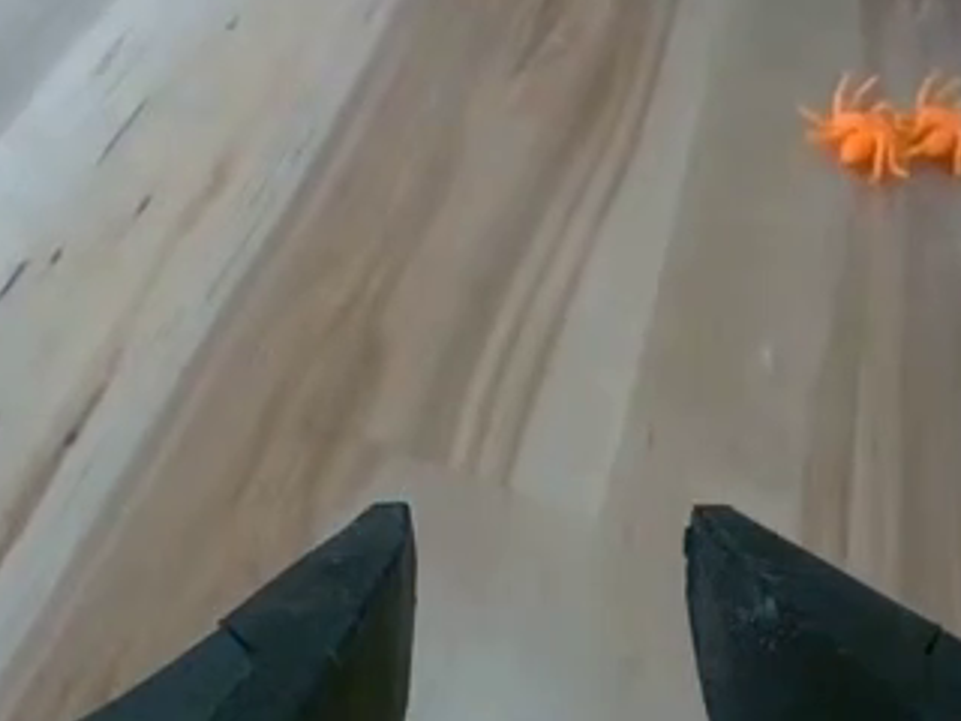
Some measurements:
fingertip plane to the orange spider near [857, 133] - 14.1 cm
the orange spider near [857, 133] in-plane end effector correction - right: 8.1 cm; up: 3.3 cm
